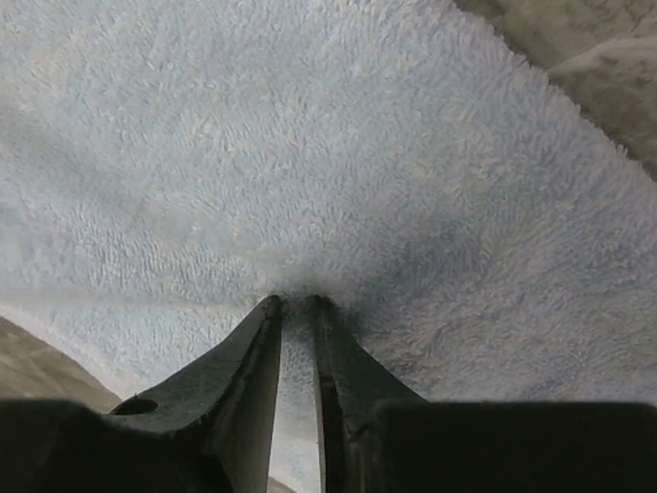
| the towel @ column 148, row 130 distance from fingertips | 6 centimeters |
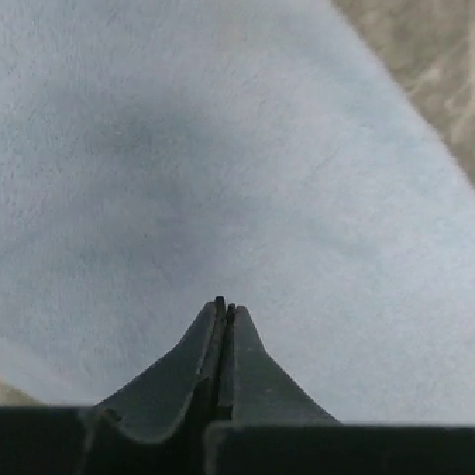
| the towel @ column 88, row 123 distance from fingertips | 7 centimeters |
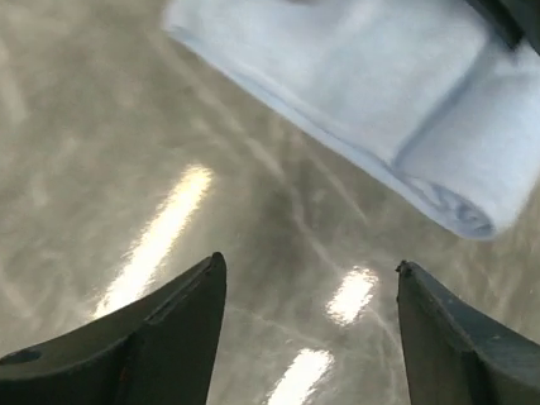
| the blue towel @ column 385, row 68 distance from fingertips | 16 centimeters |
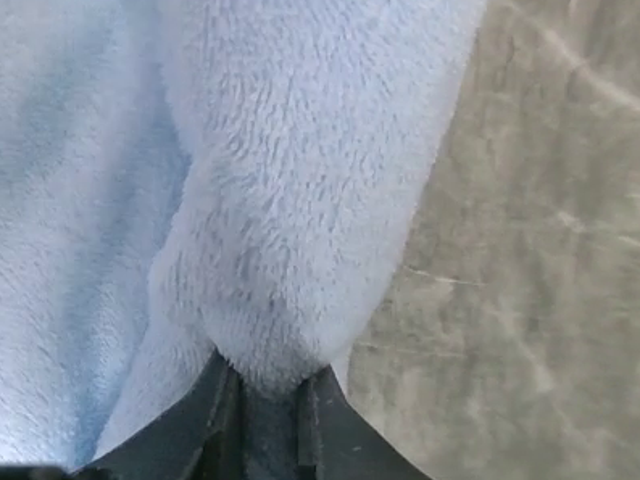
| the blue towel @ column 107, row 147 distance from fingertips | 6 centimeters |
